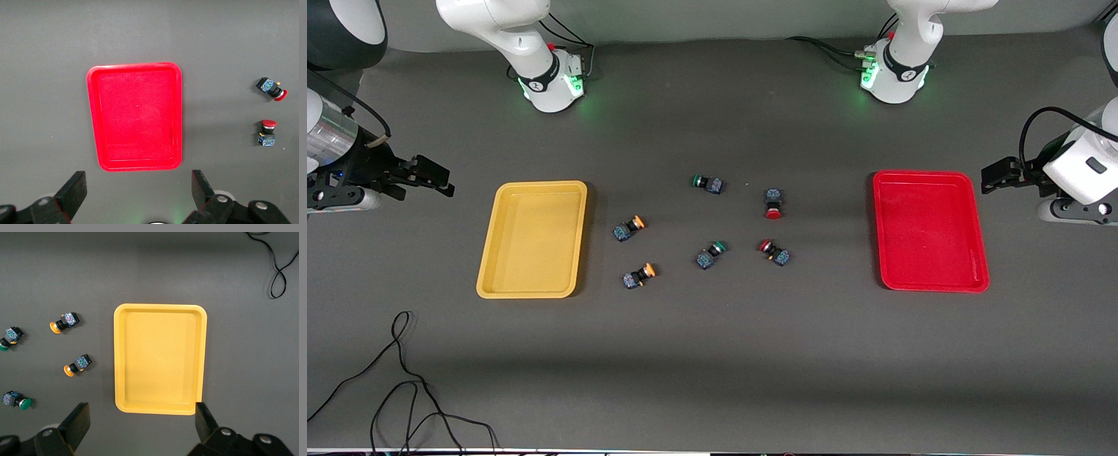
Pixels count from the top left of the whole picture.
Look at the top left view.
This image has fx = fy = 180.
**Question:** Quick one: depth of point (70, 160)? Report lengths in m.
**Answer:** 0.604

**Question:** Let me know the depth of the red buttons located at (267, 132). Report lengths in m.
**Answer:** 0.546

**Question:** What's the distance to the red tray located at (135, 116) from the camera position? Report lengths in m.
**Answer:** 0.558

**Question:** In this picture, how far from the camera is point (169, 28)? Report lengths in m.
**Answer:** 0.492

